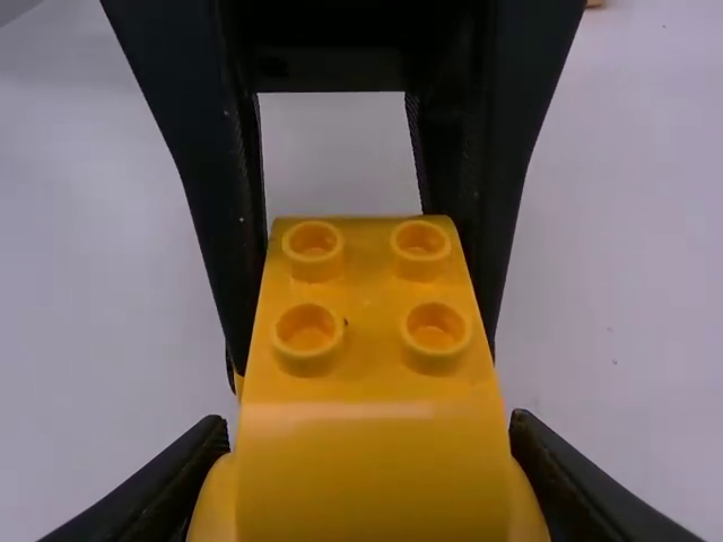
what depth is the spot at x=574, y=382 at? ~0.123 m.
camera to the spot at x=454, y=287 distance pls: ~0.070 m.
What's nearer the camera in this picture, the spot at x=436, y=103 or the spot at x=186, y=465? The spot at x=186, y=465.
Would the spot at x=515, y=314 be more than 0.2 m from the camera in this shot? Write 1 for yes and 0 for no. 0
